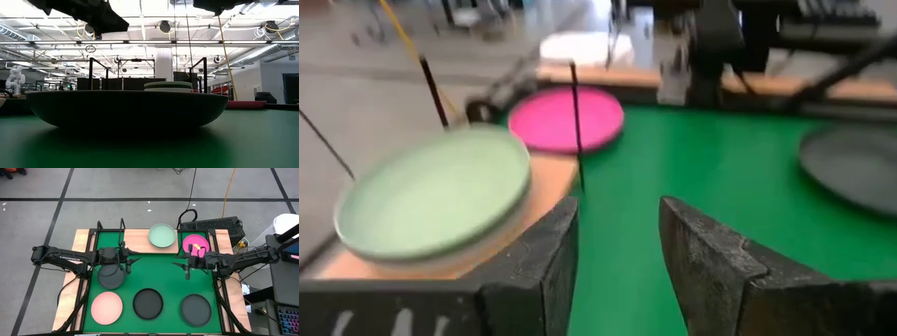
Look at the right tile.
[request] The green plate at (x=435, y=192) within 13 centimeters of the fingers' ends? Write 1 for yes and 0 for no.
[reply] 0
